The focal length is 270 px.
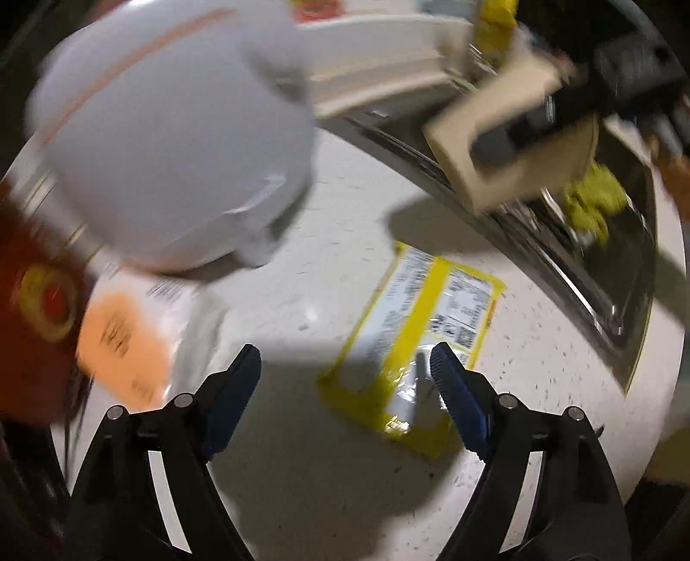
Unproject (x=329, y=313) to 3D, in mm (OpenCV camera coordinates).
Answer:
(-10, 20, 161)

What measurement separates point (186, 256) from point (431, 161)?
22.1 centimetres

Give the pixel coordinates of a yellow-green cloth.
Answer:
(595, 203)

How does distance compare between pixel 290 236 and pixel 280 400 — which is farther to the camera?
pixel 290 236

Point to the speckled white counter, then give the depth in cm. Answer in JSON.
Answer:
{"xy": [327, 225], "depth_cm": 19.6}

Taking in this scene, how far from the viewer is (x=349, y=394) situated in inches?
5.35

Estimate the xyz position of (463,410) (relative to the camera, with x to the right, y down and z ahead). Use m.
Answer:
(0.040, 0.044, 0.077)

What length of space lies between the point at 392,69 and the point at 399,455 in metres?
0.48

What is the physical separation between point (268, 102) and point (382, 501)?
210 millimetres

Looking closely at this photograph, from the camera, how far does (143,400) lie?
0.348 feet

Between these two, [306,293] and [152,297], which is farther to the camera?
[306,293]

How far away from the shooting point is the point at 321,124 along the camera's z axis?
281mm

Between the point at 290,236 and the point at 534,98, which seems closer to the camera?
the point at 534,98

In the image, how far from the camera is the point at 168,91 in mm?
67

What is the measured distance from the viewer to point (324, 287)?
0.17 meters

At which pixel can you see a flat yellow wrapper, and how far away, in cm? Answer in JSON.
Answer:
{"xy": [414, 345], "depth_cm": 14.5}

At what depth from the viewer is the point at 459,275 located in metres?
0.17

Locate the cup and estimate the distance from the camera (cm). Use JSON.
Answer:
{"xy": [467, 158], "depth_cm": 10.1}

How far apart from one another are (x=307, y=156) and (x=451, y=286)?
0.12m

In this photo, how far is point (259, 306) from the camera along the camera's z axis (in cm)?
16.8

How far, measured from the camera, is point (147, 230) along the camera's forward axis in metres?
0.12
